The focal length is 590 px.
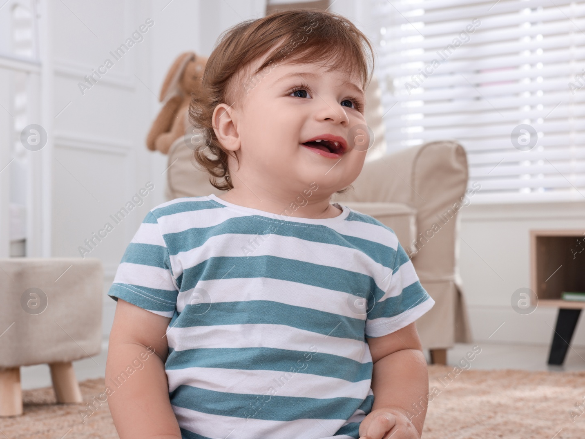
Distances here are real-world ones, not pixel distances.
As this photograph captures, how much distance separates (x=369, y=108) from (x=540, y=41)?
32.4 inches

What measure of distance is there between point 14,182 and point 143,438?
203 cm

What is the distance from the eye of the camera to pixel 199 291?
572 mm

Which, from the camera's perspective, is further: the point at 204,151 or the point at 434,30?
the point at 434,30

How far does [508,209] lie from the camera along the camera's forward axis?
247cm

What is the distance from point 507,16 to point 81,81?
1.80 meters

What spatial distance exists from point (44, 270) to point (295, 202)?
755 millimetres

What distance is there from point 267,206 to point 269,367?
0.17 meters

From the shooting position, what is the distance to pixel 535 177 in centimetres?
248

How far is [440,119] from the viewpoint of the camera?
8.66ft

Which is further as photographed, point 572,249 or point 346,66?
point 572,249

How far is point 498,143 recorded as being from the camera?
253 centimetres

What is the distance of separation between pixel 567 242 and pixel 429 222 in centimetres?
67

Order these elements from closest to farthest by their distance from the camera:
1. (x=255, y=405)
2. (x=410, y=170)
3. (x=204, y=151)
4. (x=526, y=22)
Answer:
(x=255, y=405) < (x=204, y=151) < (x=410, y=170) < (x=526, y=22)

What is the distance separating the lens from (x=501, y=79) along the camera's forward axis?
2.53m

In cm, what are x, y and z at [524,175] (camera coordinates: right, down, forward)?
(97, -18, 251)

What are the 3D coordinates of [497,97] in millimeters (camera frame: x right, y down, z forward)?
(869, -515, 2537)

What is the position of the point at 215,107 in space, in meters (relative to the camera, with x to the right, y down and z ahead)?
(-0.09, -0.13, 0.68)

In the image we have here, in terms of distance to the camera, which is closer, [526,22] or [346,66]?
[346,66]

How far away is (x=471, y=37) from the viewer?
2584 millimetres

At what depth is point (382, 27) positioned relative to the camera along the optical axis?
2.79 meters

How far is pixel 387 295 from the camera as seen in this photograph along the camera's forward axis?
2.08 feet

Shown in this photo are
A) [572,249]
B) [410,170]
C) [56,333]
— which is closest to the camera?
[56,333]
